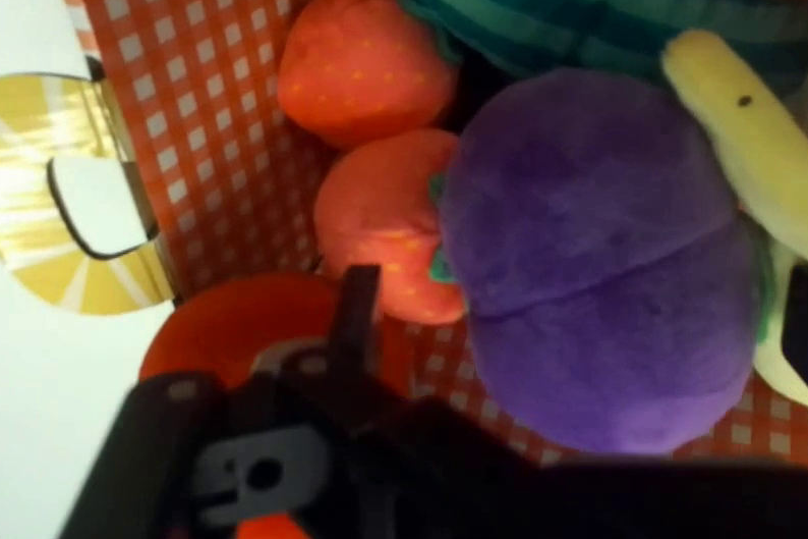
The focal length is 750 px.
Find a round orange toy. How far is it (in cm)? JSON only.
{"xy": [366, 81], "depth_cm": 20.4}
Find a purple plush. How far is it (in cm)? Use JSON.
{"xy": [597, 244], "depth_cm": 14.6}
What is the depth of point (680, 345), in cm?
14.7
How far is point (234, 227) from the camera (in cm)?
23.2
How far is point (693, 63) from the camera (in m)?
0.141
